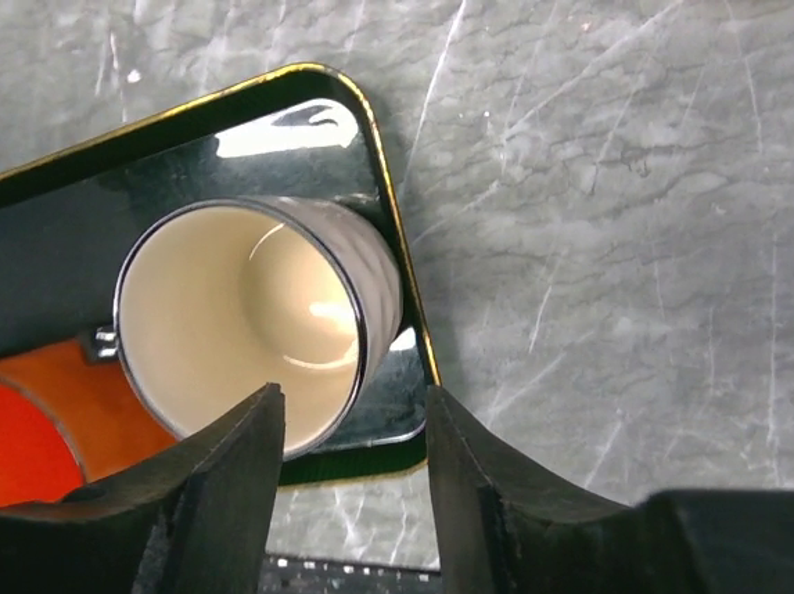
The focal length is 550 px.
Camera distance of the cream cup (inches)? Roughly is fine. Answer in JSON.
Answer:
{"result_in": 10}
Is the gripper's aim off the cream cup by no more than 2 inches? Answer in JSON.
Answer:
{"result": false}
